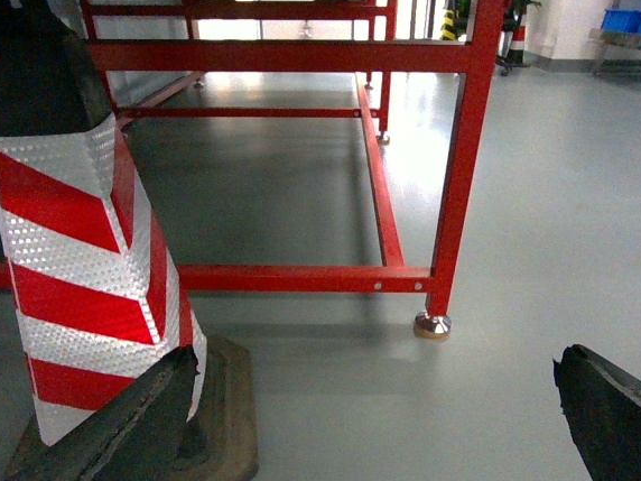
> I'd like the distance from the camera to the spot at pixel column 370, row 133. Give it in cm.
165.7 cm
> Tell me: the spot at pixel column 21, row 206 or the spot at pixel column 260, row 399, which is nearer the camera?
the spot at pixel column 21, row 206
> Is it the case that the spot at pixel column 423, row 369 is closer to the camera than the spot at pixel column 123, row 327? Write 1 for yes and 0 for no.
0
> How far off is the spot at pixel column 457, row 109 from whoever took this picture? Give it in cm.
71.1 cm
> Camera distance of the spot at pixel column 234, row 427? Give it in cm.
69.9 cm
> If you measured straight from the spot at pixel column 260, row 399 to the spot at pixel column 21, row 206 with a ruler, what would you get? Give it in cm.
48.4 cm
